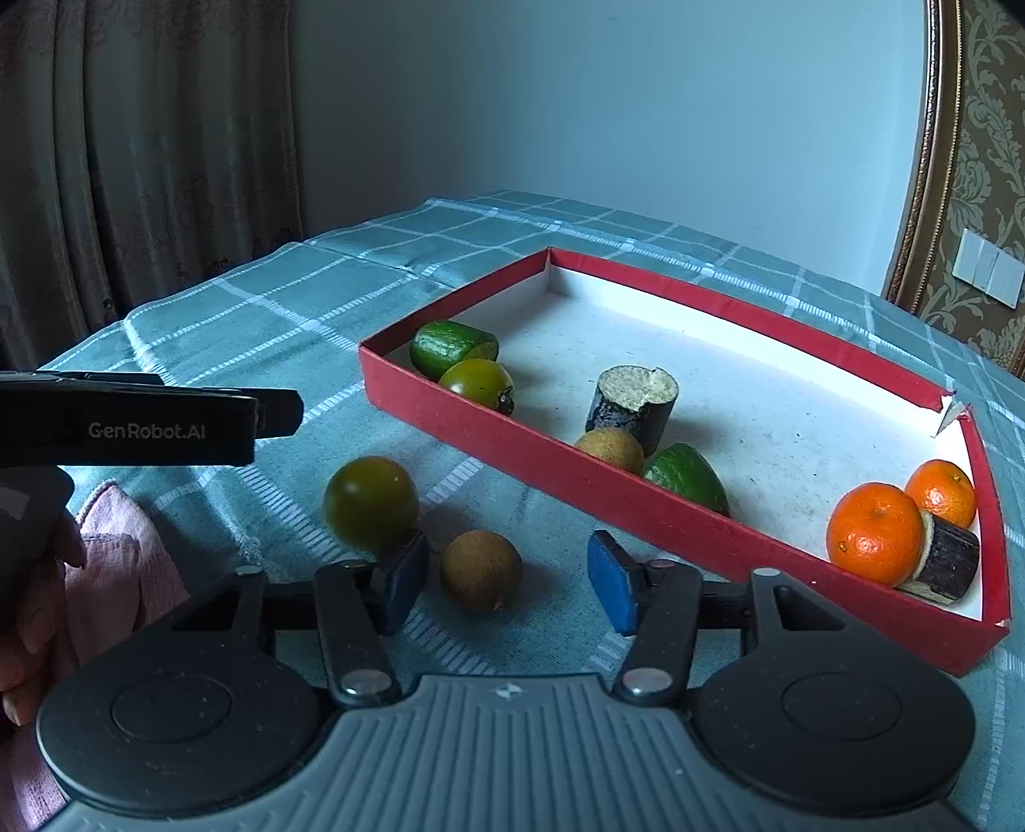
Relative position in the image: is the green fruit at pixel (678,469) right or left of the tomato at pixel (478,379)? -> right
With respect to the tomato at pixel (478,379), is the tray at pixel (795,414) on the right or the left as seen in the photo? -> right
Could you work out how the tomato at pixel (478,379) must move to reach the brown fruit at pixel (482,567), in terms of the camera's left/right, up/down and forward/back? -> right: 0.4 cm; down: 6.3 cm; back: 6.0 cm
